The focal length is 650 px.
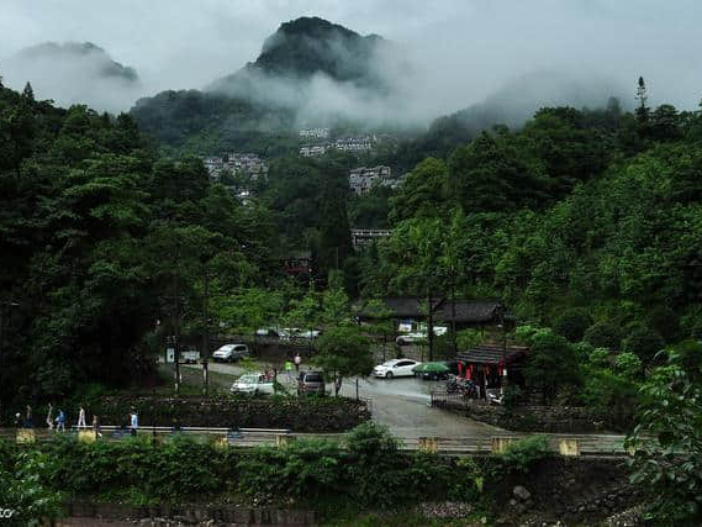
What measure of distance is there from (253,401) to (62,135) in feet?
86.5

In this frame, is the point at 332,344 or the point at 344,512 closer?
the point at 344,512

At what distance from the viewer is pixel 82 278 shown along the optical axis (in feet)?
98.2

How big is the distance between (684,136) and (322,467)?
49.0 meters

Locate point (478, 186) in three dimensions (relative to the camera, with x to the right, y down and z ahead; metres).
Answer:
(9.77, -5.89, 50.27)

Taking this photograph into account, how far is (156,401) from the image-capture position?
89.6 feet

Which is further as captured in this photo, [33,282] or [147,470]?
[33,282]

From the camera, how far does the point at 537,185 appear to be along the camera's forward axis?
2017 inches

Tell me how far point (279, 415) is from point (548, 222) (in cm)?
2527

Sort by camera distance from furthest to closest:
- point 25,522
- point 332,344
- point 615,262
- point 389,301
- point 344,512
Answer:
point 389,301 → point 615,262 → point 332,344 → point 344,512 → point 25,522

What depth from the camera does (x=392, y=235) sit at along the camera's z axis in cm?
5524

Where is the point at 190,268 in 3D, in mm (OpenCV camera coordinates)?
(-8328, 257, 33589)

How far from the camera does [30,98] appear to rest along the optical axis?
5490 centimetres

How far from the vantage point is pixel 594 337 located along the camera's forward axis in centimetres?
2885

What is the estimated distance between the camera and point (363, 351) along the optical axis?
26.2m

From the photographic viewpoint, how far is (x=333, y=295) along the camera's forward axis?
39393 millimetres

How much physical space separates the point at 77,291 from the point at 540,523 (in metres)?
21.5

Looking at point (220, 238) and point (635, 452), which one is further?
point (220, 238)

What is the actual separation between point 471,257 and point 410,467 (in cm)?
2717

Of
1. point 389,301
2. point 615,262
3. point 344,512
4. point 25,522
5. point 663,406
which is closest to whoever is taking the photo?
point 663,406

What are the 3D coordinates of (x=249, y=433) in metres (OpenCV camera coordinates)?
(-3.69, 6.21, 23.63)

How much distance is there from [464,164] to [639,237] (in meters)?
20.5

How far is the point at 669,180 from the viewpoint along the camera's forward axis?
3611 cm
